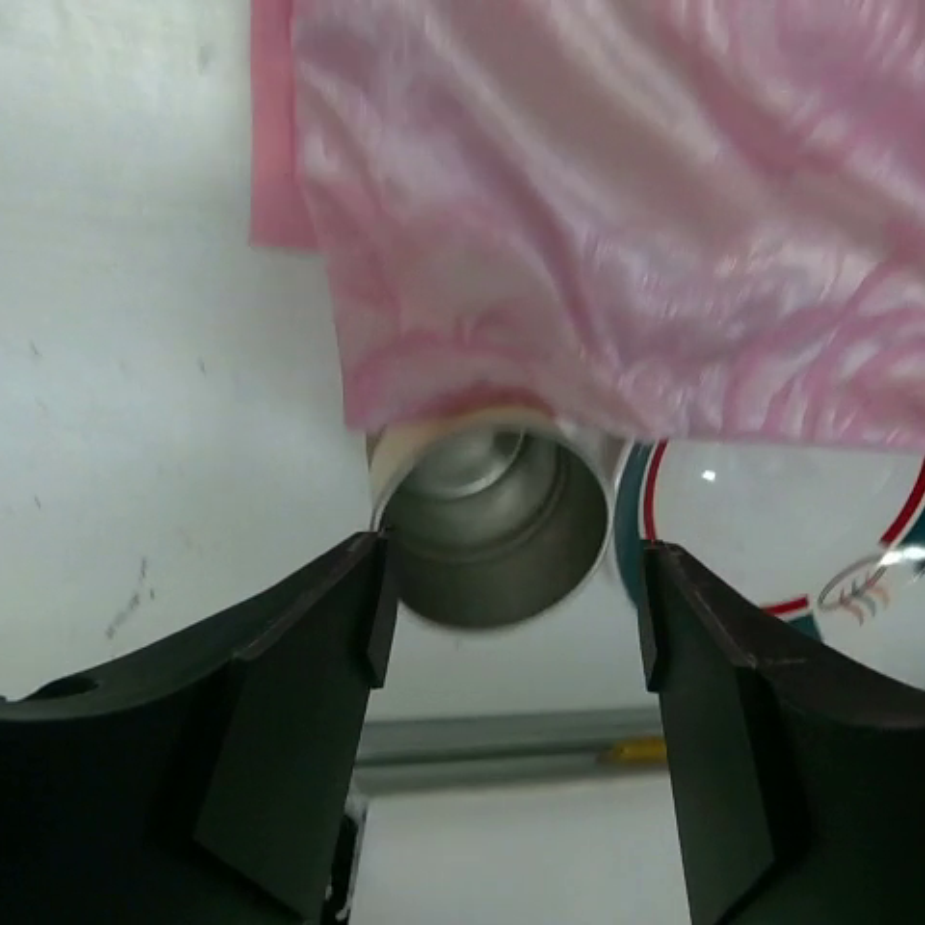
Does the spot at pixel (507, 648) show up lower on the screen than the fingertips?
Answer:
yes
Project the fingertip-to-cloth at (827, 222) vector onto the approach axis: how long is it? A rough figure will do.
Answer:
18 centimeters
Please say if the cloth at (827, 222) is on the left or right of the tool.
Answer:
right
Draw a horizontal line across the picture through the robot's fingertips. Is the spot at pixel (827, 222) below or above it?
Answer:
above
